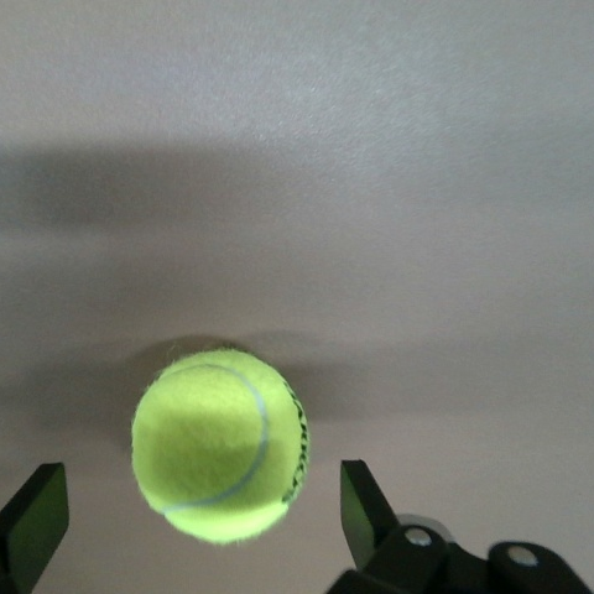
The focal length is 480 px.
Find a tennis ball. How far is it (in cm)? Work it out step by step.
Location: (220, 436)
Edges: (220, 350), (220, 543)
Apparent size = 543 - 350 = 193 px
Physical size ≈ 6.6 cm
Depth = focal length × physical size / apparent size = 480 × 6.6 / 193 = 16.4 cm
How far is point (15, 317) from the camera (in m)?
0.193
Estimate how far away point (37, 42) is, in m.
0.164
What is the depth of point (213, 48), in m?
0.167
